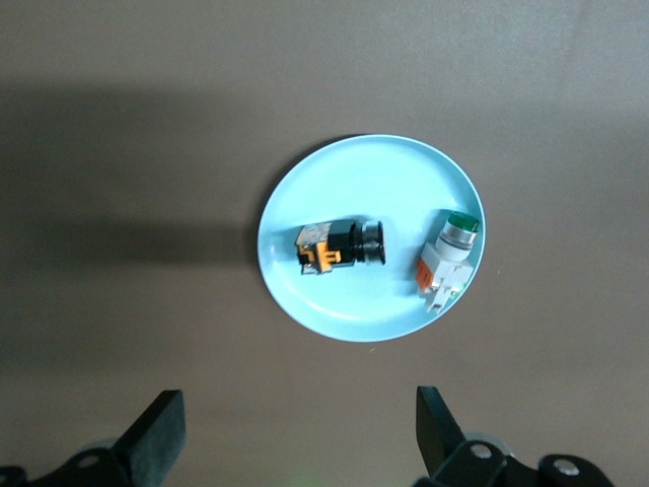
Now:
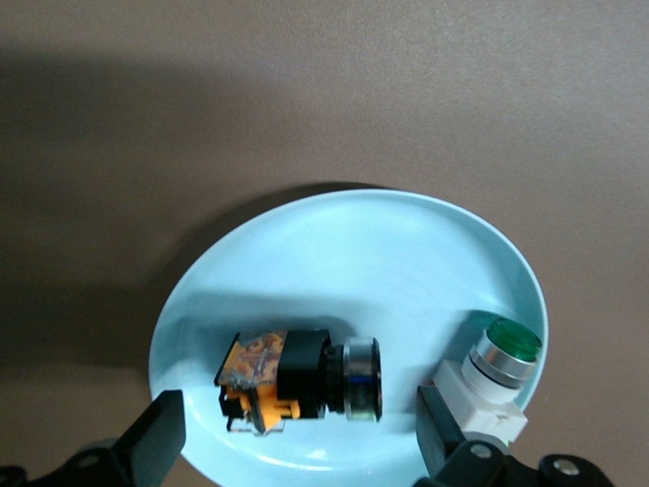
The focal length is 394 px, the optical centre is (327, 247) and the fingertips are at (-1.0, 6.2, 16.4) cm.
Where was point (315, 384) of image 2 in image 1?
[347, 243]
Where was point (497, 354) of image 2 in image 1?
[454, 230]
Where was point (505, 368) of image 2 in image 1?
[459, 237]
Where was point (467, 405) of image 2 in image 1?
[437, 260]
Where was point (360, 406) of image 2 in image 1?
[373, 256]
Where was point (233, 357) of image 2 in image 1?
[303, 234]
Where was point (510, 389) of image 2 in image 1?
[463, 249]
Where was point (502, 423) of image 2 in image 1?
[457, 270]
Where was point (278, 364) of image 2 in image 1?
[327, 234]
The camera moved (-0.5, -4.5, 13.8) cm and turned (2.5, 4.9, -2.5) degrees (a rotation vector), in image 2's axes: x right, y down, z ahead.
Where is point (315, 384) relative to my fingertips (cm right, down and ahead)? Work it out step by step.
Same point in image 1: (347, 243)
Lens distortion: small
Corrected for the turn = (347, 243) rotated by (-2.5, -4.9, 2.5) degrees = (313, 260)
Shift in y = 260 - 384 = -124 px
Pixels from centre = 260 - 247 = 13 px
Depth = (focal length · move down - pixels from centre · move ahead) / shift = (394 · (-4.5) - 13 · 13.8) / (-124) = (-1773 - 179.4) / (-124) = -1952.4 / (-124) = 15.7 cm
Right of the camera = (x - centre x) · depth / focal length = (315 - 327) · 15.7 / 394 = -0.5 cm
Down from the camera = (y - centre y) · depth / focal length = (384 - 247) · 15.7 / 394 = 5.5 cm
From the fingertips = (right, down, depth) - fingertips = (-0.5, 5.5, 15.7) - (-1.0, 6.2, 16.4) = (0.5, -0.7, -0.7) cm
Would closing now pinch that exact spot? yes
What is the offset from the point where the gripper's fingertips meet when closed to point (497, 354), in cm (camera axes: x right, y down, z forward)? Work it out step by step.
Same point in image 1: (454, 230)
Lens distortion: small
Corrected for the turn = (454, 230) rotated by (-2.5, -4.9, 2.5) degrees = (418, 252)
Shift in y = 252 - 354 = -102 px
Pixels from centre = 252 - 247 = 5 px
Depth = (focal length · move down - pixels from centre · move ahead) / shift = (394 · (-4.5) - 5 · 13.8) / (-102) = (-1773 - 69) / (-102) = -1842 / (-102) = 18.1 cm
Right of the camera = (x - centre x) · depth / focal length = (497 - 327) · 18.1 / 394 = 7.8 cm
Down from the camera = (y - centre y) · depth / focal length = (354 - 247) · 18.1 / 394 = 4.9 cm
From the fingertips = (right, down, depth) - fingertips = (7.8, 4.9, 18.1) - (-1.0, 6.2, 16.4) = (8.8, -1.3, 1.7) cm
Would closing now pinch that exact spot? no
